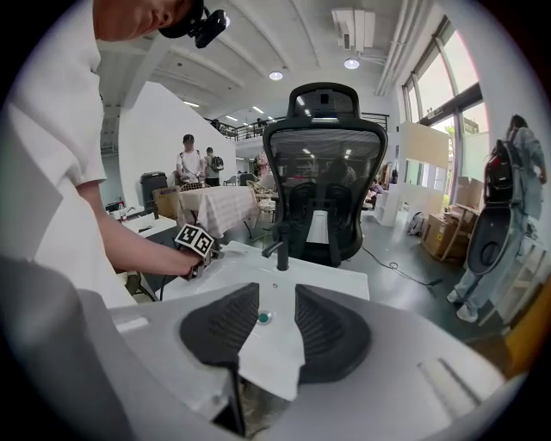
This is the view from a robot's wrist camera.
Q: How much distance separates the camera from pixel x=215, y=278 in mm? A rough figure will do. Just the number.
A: 409
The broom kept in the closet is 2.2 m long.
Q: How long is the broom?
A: The broom is 2.2 m long.
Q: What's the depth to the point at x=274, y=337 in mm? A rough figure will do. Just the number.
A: 238
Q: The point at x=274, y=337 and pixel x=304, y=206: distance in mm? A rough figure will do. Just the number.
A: 527
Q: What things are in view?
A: Office chair, people, tables, boxes, windows, gripper
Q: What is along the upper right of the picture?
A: There are large windows along the upper right.
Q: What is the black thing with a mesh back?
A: An office chair
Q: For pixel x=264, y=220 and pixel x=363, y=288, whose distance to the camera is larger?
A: pixel x=264, y=220
